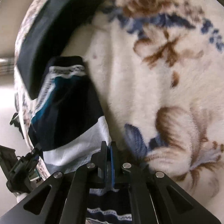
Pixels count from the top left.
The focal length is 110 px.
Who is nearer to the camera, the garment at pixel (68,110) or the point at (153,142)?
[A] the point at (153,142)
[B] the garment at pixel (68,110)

[A] the point at (153,142)

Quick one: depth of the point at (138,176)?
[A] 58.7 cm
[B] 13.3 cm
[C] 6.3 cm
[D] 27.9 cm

[C] 6.3 cm

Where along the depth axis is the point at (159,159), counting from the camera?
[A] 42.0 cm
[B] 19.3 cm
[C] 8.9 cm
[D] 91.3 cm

[C] 8.9 cm

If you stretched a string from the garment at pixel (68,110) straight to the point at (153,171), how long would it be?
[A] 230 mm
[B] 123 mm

[B] 123 mm

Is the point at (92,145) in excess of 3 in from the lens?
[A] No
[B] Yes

[B] Yes

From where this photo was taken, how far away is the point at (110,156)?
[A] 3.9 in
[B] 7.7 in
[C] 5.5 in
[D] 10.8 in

[A] 3.9 in

